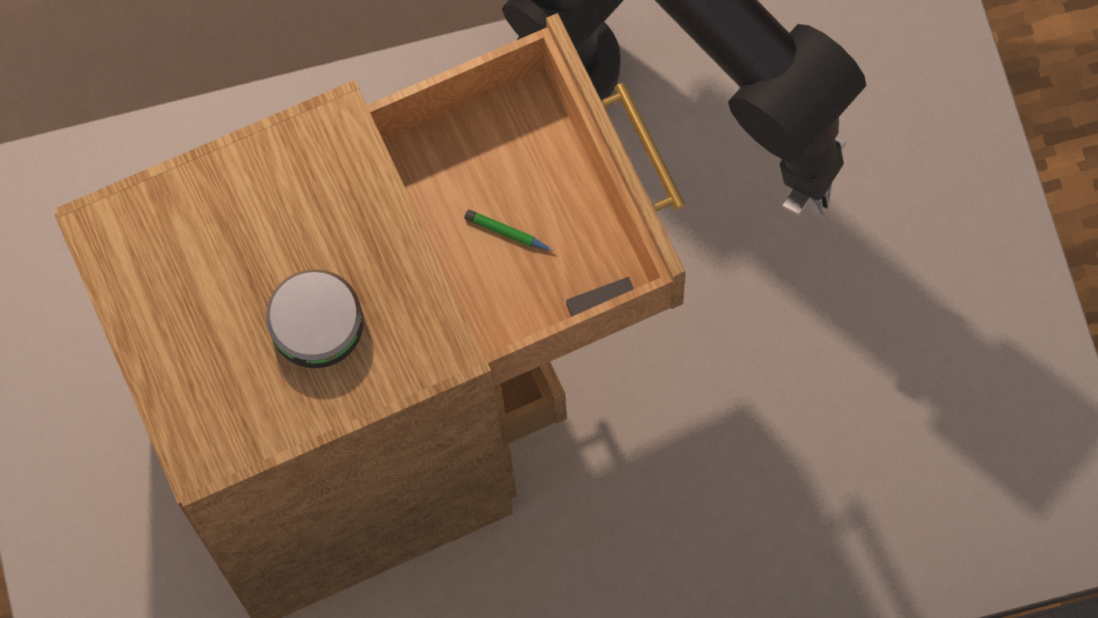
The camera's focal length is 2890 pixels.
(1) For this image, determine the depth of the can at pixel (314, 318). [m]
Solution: about 2.57 meters
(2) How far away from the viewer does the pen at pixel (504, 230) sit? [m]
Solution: about 2.74 meters
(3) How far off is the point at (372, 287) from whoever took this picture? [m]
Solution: about 2.62 meters
